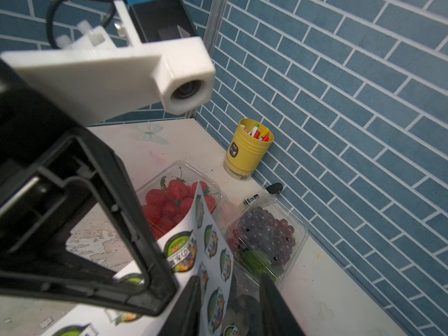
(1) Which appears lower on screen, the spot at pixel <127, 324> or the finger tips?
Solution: The spot at pixel <127, 324>.
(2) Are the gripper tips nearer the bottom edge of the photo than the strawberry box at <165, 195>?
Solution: Yes.
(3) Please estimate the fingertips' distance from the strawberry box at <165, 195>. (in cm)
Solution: About 34.9 centimetres.
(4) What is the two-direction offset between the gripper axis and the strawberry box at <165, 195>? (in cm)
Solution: 13.5 centimetres left; 13.8 centimetres down.
